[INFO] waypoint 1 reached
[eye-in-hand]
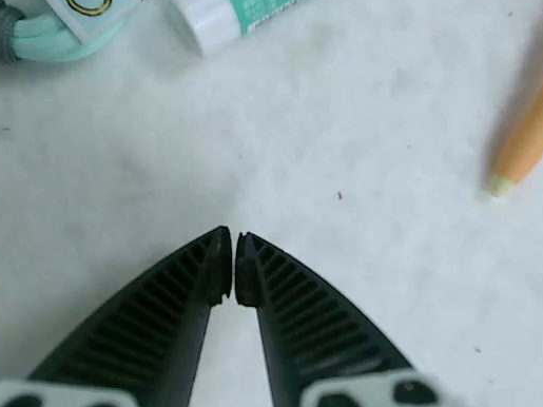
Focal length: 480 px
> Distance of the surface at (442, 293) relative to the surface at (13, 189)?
163 mm
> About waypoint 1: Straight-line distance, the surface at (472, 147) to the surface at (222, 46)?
104 mm
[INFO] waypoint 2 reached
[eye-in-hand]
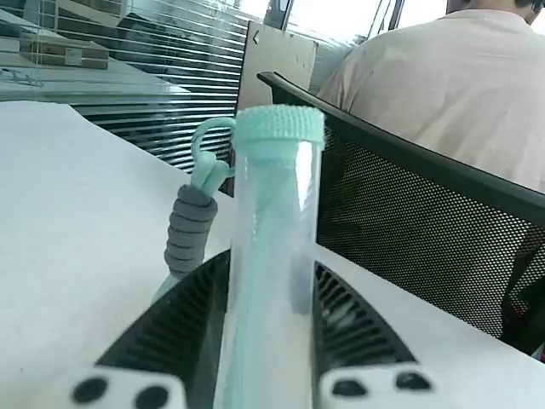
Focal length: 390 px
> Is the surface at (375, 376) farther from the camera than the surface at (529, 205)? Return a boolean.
false
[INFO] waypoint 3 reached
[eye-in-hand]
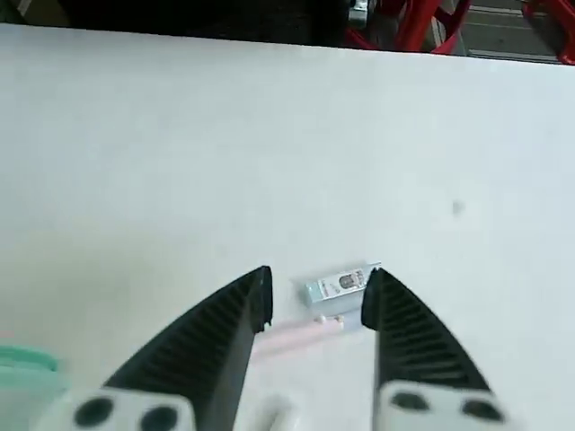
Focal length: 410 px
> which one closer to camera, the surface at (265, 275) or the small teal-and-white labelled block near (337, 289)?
the surface at (265, 275)
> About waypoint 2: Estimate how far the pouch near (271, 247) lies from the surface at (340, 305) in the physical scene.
27 mm
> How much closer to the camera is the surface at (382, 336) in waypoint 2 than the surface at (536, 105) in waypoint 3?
271 mm
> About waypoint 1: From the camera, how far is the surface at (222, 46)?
168 mm
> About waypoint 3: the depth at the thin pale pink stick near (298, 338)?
280 mm
